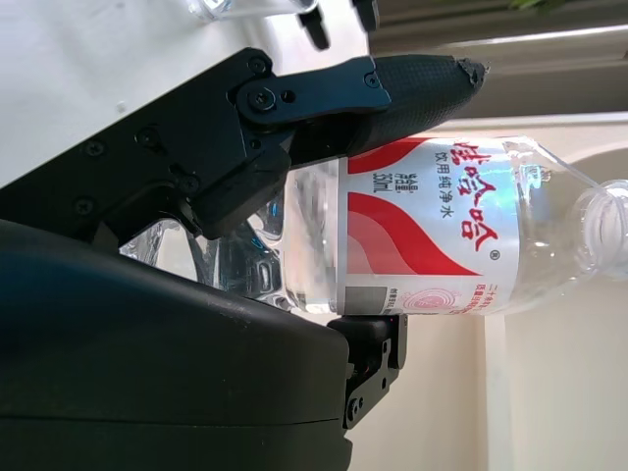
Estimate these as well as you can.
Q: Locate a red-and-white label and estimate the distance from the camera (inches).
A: [422, 231], 4.0 inches
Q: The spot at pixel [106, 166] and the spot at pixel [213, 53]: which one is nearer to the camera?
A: spot at pixel [106, 166]
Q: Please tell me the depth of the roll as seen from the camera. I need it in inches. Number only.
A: roll not visible
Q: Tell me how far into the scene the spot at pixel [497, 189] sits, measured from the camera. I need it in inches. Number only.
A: 4.1
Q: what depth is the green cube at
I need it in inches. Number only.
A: not visible
